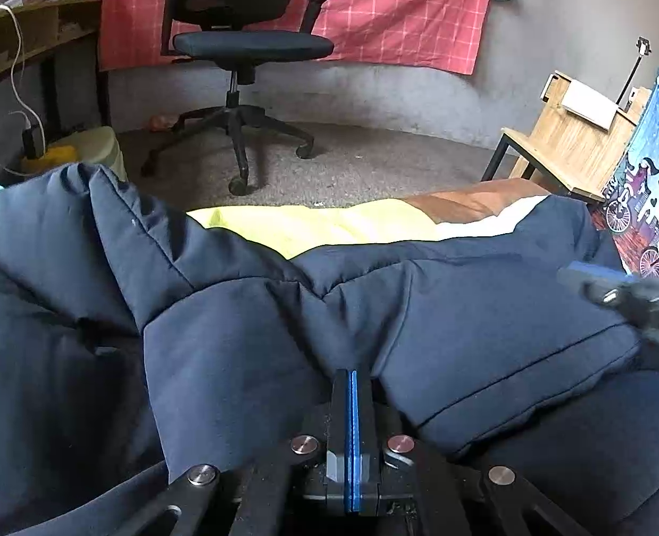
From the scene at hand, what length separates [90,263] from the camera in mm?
127

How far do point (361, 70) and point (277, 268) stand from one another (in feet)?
5.25

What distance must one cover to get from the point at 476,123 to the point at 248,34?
148.9 cm

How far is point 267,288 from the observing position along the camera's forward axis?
13.5 cm

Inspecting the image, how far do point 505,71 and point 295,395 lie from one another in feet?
7.01

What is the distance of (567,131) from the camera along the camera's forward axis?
0.91 metres

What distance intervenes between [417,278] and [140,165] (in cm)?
126.9

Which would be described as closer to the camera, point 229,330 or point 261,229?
point 229,330

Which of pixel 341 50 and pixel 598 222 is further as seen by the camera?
pixel 341 50

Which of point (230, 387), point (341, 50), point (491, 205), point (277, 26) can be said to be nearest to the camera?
point (230, 387)

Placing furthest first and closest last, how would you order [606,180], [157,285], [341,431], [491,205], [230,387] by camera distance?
[606,180], [491,205], [157,285], [230,387], [341,431]

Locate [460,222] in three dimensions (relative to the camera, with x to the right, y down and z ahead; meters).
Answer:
(0.116, -0.042, 0.274)

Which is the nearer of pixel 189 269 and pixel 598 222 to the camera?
pixel 189 269

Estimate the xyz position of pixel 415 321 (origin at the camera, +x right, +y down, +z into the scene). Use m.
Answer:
(0.036, 0.022, 0.132)

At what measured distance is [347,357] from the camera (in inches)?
4.92

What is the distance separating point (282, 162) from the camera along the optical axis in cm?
122.9

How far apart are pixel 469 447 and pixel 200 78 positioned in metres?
1.56

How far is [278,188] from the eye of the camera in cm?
109.5

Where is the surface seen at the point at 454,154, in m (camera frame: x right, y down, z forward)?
(0.693, -0.652, 1.675)

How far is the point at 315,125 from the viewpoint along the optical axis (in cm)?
153.6

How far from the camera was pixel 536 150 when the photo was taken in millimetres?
796

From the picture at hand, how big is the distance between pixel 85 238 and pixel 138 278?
4.1 cm

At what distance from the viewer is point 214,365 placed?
0.347 feet
